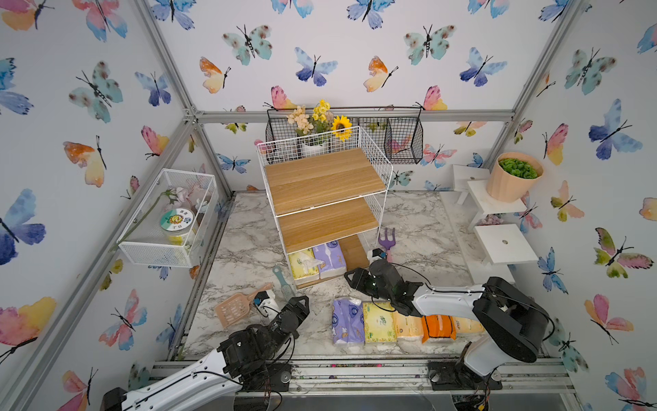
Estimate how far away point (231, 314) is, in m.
0.87
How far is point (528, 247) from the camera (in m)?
0.85
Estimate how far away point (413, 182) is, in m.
1.23
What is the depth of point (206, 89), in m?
0.89
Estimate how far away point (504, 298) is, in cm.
47.2
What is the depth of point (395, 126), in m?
0.97
